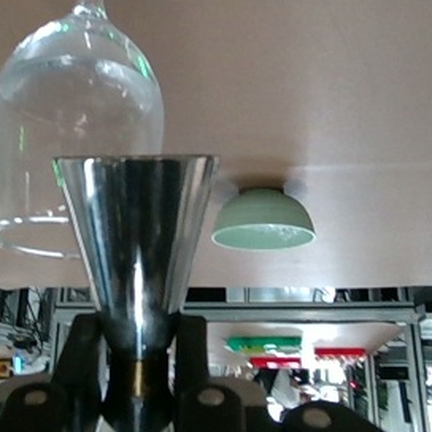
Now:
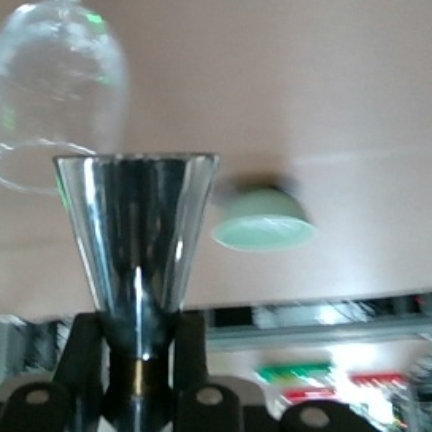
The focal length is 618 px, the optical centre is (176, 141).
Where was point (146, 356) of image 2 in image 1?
moved
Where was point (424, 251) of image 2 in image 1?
[417, 254]
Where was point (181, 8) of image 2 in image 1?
[212, 10]
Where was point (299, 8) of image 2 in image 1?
[345, 20]
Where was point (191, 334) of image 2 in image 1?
on the gripper
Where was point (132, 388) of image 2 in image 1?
moved
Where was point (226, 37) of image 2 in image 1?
[256, 43]
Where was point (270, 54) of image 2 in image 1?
[302, 64]
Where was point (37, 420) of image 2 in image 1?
on the gripper
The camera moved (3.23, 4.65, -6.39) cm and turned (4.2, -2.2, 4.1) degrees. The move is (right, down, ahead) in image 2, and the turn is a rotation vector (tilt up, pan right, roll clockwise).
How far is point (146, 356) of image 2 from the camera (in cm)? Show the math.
In image 1: it moved, so can't triangulate
Estimated depth ≈ 14.3 cm
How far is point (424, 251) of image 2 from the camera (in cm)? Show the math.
In image 1: (417, 254)
Lens distortion: small
Without the rotation = (417, 254) rotated by (-4.2, 2.2, -4.1) degrees = (458, 285)
Parallax in x = 458 − 424 = 34 px
Pixels from centre = 458 − 176 = 282 px
Depth = (focal length × move right − pixels from centre × move ahead) / parallax = (618 × 3.23 − 282 × (-6.39)) / 34 = (1996.14 − (-1801.98)) / 34 = 3798.12 / 34 = 111.7 cm
